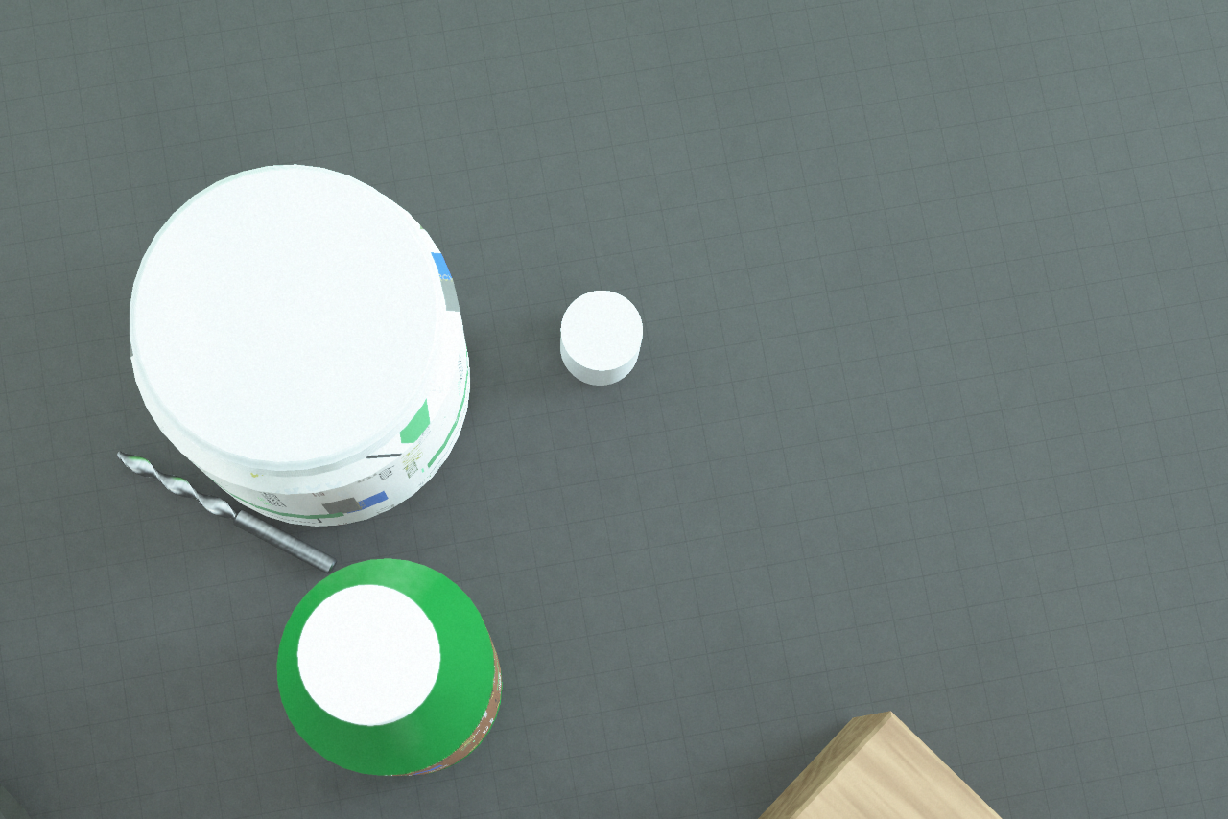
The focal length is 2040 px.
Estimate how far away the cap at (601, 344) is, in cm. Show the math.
Physical size ~ 2.8 cm
Edges: (601, 291), (601, 385)
Size in pixels = 385 - 291 = 94 px
Distance = focal length * physical size / size in pixels = 2040 * 2.8 / 94 = 60.8 cm
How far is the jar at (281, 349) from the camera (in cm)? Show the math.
Physical size ~ 8.6 cm
Edges: (135, 379), (459, 314)
Size in pixels = sqrt((459 - 135)**2 + (379 - 314)**2) = 330 px
Distance = focal length * physical size / size in pixels = 2040 * 8.6 / 330 = 53.2 cm
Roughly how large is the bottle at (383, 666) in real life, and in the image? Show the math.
Physical size ~ 5.3 cm
Edges: (277, 666), (499, 666)
Size in pixels = 499 - 277 = 222 px
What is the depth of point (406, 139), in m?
0.632
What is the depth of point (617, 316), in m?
0.600
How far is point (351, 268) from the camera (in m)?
0.525
